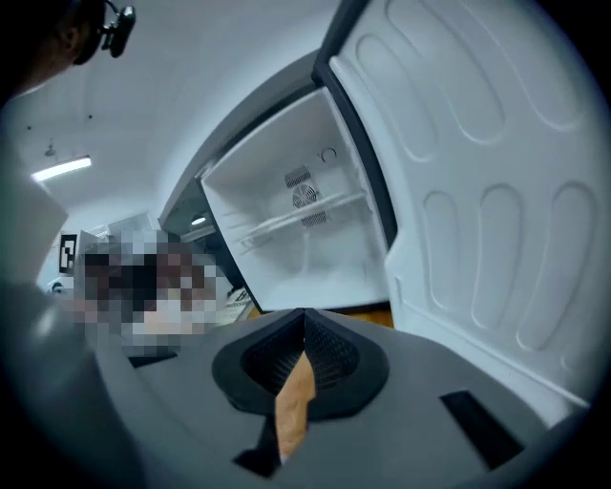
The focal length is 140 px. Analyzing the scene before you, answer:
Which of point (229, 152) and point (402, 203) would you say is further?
point (229, 152)

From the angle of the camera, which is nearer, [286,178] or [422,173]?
[422,173]

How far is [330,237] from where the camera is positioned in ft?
1.619

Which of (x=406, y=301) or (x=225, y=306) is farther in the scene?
(x=225, y=306)

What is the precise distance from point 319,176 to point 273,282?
15.18 inches

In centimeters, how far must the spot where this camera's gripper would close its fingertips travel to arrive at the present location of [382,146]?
18.4

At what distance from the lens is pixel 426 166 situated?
0.353 feet

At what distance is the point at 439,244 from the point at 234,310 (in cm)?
62.6

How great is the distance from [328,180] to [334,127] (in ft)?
0.522

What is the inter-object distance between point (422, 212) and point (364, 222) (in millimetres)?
312

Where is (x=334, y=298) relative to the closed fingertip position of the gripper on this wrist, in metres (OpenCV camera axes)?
(0.078, 0.094, 0.237)

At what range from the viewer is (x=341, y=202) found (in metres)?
0.283

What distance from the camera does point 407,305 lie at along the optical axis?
0.159 meters

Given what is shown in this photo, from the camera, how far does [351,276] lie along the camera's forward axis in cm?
39.8

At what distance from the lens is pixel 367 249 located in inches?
18.27

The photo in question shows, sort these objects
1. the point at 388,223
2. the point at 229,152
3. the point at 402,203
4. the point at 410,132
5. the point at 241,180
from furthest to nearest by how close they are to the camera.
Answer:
the point at 241,180 > the point at 229,152 > the point at 388,223 > the point at 402,203 > the point at 410,132

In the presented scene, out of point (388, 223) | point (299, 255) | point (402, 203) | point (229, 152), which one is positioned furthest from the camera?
point (299, 255)

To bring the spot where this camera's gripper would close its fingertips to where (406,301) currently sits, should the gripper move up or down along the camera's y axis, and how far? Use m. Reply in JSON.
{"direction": "down", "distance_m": 0.026}

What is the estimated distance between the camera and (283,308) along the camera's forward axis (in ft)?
1.254

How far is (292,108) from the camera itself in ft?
0.681

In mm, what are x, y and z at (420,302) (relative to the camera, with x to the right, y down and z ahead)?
(164, 90, 166)

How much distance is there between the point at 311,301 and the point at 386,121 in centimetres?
39.0

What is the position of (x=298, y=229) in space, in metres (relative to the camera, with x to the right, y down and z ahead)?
(-0.029, -0.037, 0.523)

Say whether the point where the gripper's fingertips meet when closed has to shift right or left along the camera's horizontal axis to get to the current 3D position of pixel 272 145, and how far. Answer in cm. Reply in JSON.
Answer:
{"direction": "left", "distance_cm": 7.5}

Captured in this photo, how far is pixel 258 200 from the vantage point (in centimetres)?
51.6

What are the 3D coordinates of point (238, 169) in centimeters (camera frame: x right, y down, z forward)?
(-18.7, -19.3, 35.3)

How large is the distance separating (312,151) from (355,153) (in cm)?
24.1
